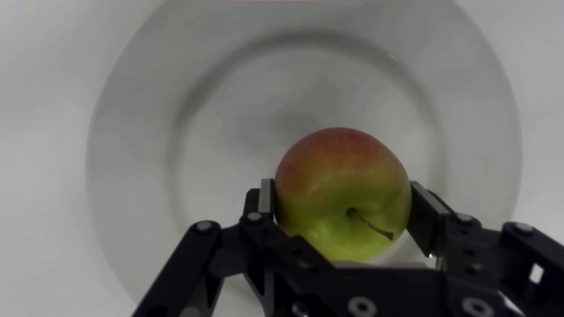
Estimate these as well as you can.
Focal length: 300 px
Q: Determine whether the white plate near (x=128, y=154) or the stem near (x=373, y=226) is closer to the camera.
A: the stem
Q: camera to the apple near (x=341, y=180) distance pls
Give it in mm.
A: 133 mm
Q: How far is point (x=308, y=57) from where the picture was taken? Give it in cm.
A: 17.9 cm
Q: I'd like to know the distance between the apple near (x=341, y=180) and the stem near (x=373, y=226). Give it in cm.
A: 2.8 cm
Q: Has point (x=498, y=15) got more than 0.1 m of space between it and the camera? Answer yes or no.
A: yes
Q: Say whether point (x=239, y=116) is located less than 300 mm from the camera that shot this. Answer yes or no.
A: yes
